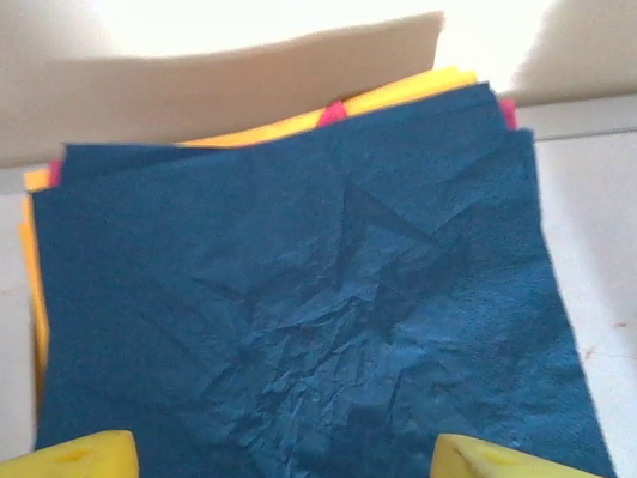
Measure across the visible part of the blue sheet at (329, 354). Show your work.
Physical size ~ 20.3 cm
Opposite edges: (43, 408), (563, 310)
Apparent size = sqrt((563 - 43)**2 + (408 - 310)**2) = 529 px
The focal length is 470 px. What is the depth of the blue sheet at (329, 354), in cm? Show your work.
Distance from the camera = focal length * physical size / apparent size = 470 * 20.3 / 529 = 18.0 cm
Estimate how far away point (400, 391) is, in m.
0.17
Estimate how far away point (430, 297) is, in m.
0.17
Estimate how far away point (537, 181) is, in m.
0.17
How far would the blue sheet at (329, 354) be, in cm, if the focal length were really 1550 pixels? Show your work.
Distance from the camera = focal length * physical size / apparent size = 1550 * 20.3 / 529 = 59.5 cm
